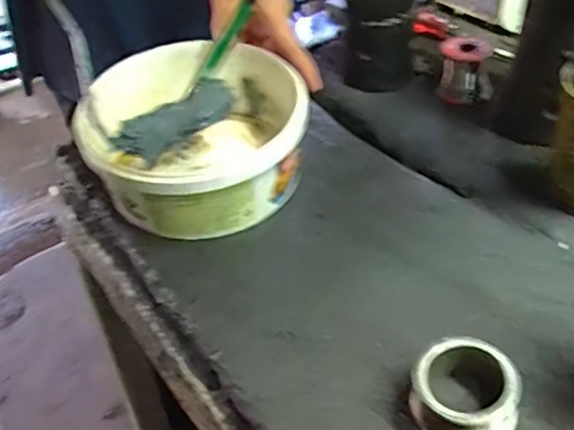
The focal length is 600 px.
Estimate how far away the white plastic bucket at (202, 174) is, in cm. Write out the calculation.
Edge pixels: (71, 128), (307, 128)
Physical span: about 21.7 cm
Apparent span = 307 - 71 = 236 px
Distance = focal length * physical span / apparent span = 600 * 21.7 / 236 = 55.2 cm
